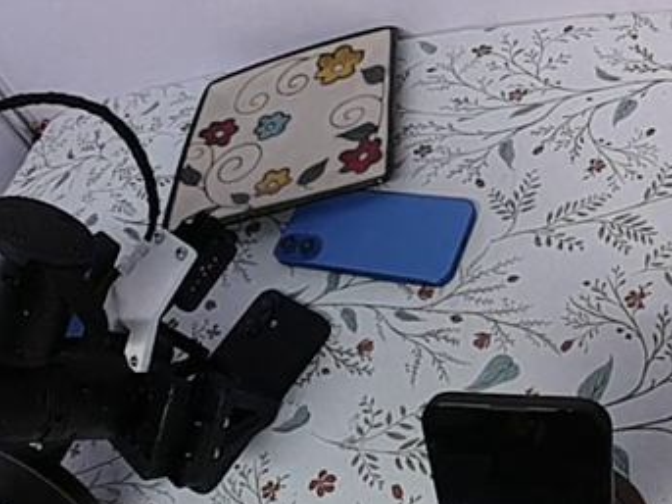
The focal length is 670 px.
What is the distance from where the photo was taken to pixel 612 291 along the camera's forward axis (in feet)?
1.243

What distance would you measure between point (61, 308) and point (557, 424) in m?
0.211

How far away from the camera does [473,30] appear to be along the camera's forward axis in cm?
59.2

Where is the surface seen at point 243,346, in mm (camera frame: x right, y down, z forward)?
(-63, 64, 451)

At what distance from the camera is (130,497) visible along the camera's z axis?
0.434 meters

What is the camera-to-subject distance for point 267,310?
1.517 feet

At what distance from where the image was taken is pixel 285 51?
68.4 cm

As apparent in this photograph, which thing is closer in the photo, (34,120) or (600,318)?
(600,318)

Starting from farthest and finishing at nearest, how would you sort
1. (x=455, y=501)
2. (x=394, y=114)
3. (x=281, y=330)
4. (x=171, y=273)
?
(x=394, y=114) > (x=281, y=330) > (x=171, y=273) > (x=455, y=501)

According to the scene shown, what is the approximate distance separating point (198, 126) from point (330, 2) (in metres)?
0.175

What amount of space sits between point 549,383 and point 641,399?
2.14 inches

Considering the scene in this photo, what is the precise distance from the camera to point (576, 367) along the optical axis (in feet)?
1.180

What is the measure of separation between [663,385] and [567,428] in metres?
0.155

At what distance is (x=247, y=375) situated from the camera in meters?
0.440

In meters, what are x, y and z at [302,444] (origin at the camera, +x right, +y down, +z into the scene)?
(-0.022, 0.119, 0.406)

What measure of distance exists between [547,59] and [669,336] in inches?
10.92

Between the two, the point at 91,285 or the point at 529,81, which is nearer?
the point at 91,285

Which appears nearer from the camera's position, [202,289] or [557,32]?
[202,289]

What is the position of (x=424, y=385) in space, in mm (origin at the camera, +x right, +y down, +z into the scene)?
(53, 81, 396)

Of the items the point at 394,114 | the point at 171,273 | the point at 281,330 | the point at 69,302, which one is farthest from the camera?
the point at 394,114

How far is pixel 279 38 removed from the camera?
67.1 centimetres

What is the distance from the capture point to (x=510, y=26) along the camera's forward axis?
1.883 feet

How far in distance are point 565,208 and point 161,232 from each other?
0.259m
